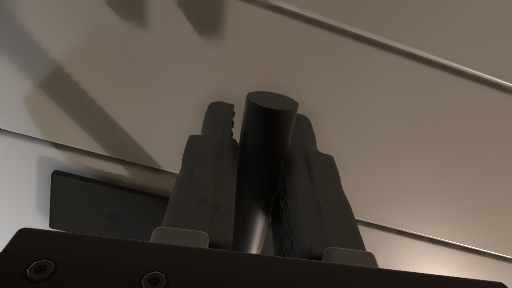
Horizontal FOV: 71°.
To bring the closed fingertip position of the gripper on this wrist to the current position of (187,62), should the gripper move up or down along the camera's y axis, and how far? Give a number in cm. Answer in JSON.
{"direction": "up", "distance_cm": 3.3}

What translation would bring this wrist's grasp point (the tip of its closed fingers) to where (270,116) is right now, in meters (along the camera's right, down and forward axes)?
(0.005, -0.005, -0.049)

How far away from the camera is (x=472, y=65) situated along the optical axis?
16.0cm

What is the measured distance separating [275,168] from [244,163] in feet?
0.033

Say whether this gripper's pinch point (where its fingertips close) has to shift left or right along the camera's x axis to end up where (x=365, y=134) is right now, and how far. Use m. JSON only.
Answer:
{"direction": "right", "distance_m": 0.055}

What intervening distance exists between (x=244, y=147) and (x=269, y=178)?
13 millimetres

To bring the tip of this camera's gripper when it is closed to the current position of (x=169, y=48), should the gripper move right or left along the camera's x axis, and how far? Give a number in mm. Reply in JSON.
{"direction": "left", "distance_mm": 37}

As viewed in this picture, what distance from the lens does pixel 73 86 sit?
16.4 cm

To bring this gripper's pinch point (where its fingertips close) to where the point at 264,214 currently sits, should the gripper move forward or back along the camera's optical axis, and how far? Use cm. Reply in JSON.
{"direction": "back", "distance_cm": 3.2}

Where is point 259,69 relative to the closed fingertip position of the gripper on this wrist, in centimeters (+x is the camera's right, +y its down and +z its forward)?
(0.2, -3.0, 0.7)

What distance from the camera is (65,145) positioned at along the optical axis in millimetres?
183

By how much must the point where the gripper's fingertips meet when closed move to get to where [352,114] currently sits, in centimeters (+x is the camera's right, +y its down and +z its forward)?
(4.7, -1.1, 1.9)

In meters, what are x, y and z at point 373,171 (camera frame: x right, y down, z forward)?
(0.063, 0.015, 0.190)

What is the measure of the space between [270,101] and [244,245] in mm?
53

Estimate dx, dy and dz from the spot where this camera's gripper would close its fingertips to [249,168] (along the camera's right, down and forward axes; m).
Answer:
(-0.001, 0.011, -0.040)

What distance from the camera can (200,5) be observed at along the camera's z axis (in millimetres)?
146

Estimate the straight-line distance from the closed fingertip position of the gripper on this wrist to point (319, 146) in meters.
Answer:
0.044

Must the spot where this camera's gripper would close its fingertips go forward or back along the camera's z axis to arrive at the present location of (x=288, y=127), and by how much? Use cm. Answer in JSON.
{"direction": "back", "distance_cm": 4.5}

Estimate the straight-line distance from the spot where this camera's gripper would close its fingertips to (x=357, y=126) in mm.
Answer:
55

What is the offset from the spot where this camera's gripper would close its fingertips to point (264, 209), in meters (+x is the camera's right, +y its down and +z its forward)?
(0.003, 0.026, -0.033)
